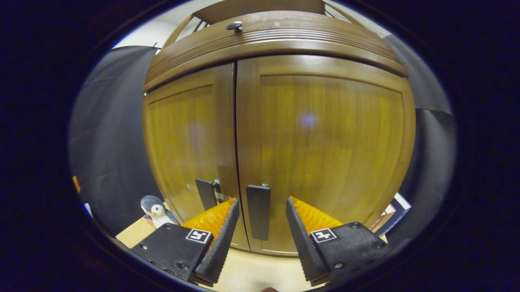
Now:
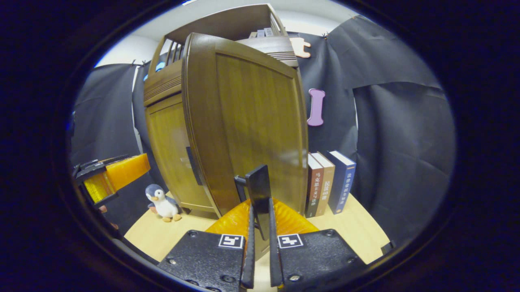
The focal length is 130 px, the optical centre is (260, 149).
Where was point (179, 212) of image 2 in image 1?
hidden
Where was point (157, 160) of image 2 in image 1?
[155, 173]
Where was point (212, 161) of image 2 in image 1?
moved
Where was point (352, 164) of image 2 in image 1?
[408, 207]
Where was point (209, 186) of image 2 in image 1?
moved
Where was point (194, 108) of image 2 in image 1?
moved
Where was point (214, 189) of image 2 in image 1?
moved
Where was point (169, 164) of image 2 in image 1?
[170, 184]
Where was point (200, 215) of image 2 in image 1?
hidden
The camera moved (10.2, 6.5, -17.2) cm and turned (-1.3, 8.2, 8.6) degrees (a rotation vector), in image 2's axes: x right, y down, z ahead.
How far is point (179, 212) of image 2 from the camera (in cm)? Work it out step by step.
In image 1: hidden, so can't triangulate
Estimated depth ≈ 52.7 cm
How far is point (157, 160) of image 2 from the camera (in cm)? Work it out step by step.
In image 1: (155, 173)
Lens distortion: too large to triangulate
Estimated depth ≈ 39.4 cm
